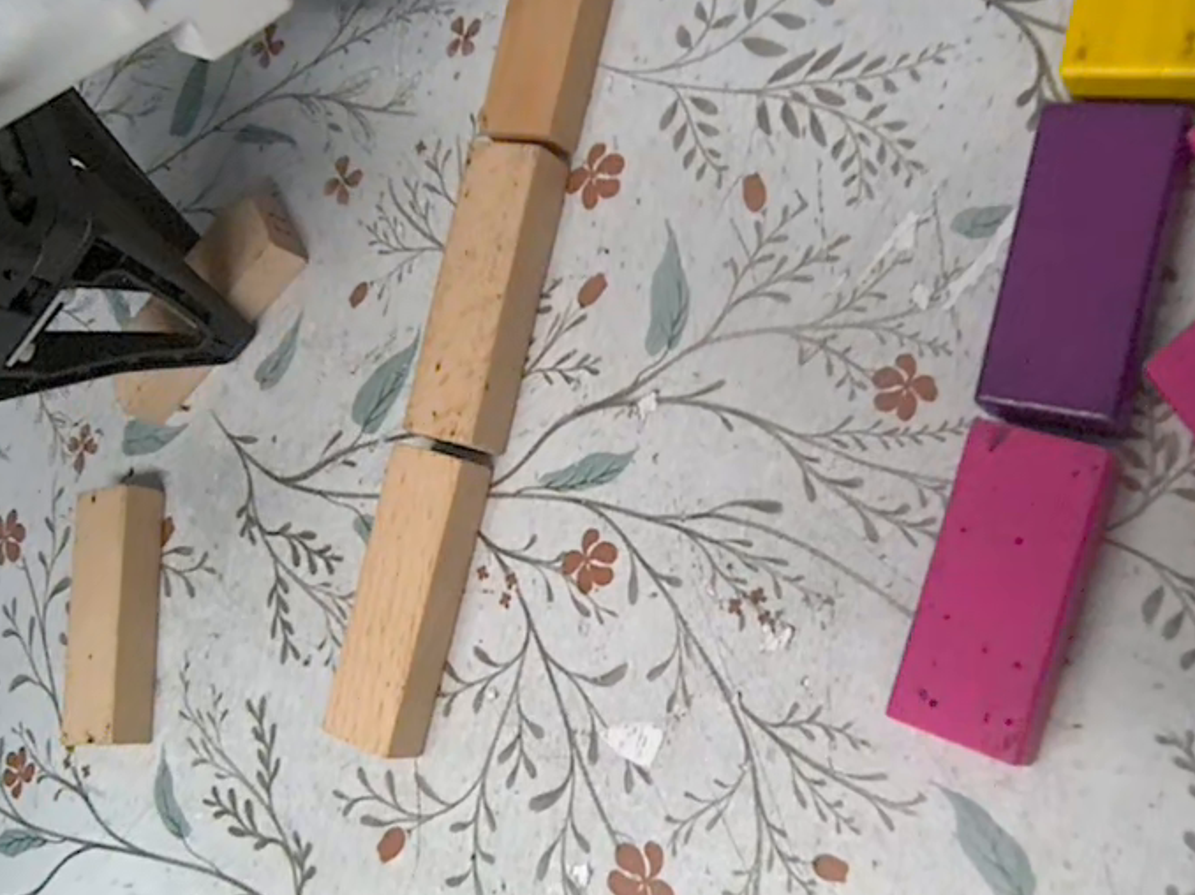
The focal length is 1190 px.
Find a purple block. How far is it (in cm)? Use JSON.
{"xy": [1107, 154], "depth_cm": 23.7}
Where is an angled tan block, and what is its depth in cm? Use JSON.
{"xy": [508, 198], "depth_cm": 31.0}
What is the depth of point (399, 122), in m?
0.35
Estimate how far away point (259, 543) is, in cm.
36.1
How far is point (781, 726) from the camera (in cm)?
27.1
